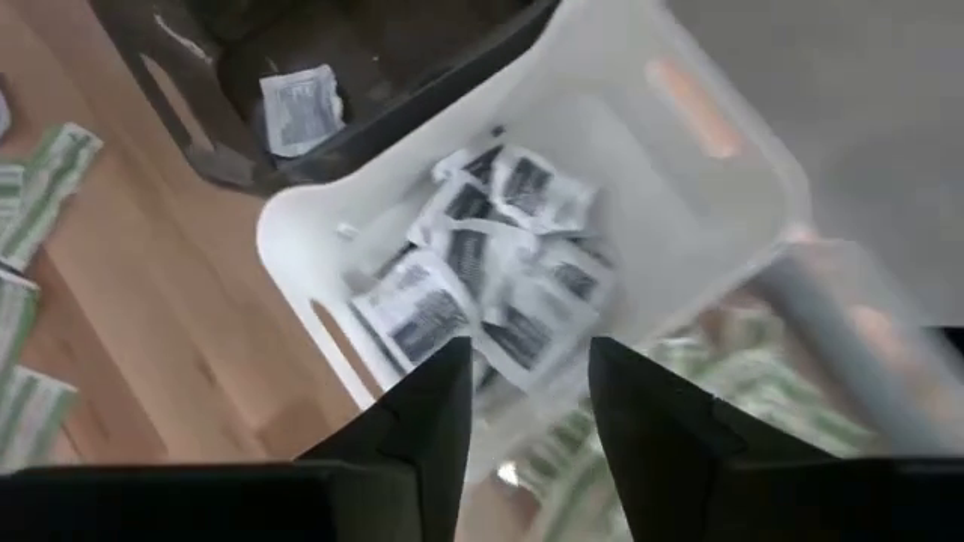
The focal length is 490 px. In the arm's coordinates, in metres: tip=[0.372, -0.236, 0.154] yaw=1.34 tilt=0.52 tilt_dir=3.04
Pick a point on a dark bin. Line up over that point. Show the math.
Dark bin: pixel (410, 51)
Spot straight below the gripper: (532, 349)
Error right in the image: about -0.071 m
Error up in the image: about 0.173 m
Image right, in the arm's axes = (cos(yaw), sin(yaw)) = (cos(1.34), sin(1.34)) = (0.229, 0.973)
Image up, in the arm's axes = (-sin(yaw), cos(yaw)) = (-0.973, 0.229)
Move = error right * image right + error up * image up = -0.071 * (0.229, 0.973) + 0.173 * (-0.973, 0.229) = (-0.185, -0.029) m
Target = tip + move = (0.372, -0.236) + (-0.185, -0.029) = (0.187, -0.265) m
Length of the move = sqrt((-0.185)^2 + (-0.029)^2) = 0.187 m
Already lined up (within 0.02 m)? 0.187 >= 0.02, so no
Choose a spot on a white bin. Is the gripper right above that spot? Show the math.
White bin: pixel (613, 100)
Spot straight below the gripper: (532, 349)
Error right in the image: about 0.045 m
Error up in the image: about 0.135 m
Image right, in the arm's axes = (cos(yaw), sin(yaw)) = (cos(1.34), sin(1.34)) = (0.229, 0.973)
Image up, in the arm's axes = (-sin(yaw), cos(yaw)) = (-0.973, 0.229)
Move = error right * image right + error up * image up = 0.045 * (0.229, 0.973) + 0.135 * (-0.973, 0.229) = (-0.121, 0.075) m
Target = tip + move = (0.372, -0.236) + (-0.121, 0.075) = (0.251, -0.161) m
Length of the move = sqrt((-0.121)^2 + 0.075^2) = 0.142 m
Lined up (within 0.02 m)? 0.142 >= 0.02, so no
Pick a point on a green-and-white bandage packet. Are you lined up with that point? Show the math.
Green-and-white bandage packet: pixel (54, 167)
Spot straight below the gripper: (532, 349)
Error right in the image: about -0.278 m
Error up in the image: about 0.103 m
Image right, in the arm's axes = (cos(yaw), sin(yaw)) = (cos(1.34), sin(1.34)) = (0.229, 0.973)
Image up, in the arm's axes = (-sin(yaw), cos(yaw)) = (-0.973, 0.229)
Move = error right * image right + error up * image up = -0.278 * (0.229, 0.973) + 0.103 * (-0.973, 0.229) = (-0.164, -0.247) m
Target = tip + move = (0.372, -0.236) + (-0.164, -0.247) = (0.208, -0.483) m
Length of the move = sqrt((-0.164)^2 + (-0.247)^2) = 0.296 m
Lined up (within 0.02 m)? 0.296 >= 0.02, so no
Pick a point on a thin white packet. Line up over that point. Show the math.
Thin white packet: pixel (303, 103)
Spot straight below the gripper: (532, 349)
Error right in the image: about -0.129 m
Error up in the image: about 0.138 m
Image right, in the arm's axes = (cos(yaw), sin(yaw)) = (cos(1.34), sin(1.34)) = (0.229, 0.973)
Image up, in the arm's axes = (-sin(yaw), cos(yaw)) = (-0.973, 0.229)
Move = error right * image right + error up * image up = -0.129 * (0.229, 0.973) + 0.138 * (-0.973, 0.229) = (-0.164, -0.094) m
Target = tip + move = (0.372, -0.236) + (-0.164, -0.094) = (0.208, -0.330) m
Length of the move = sqrt((-0.164)^2 + (-0.094)^2) = 0.189 m
Already lined up (within 0.02 m)? 0.189 >= 0.02, so no
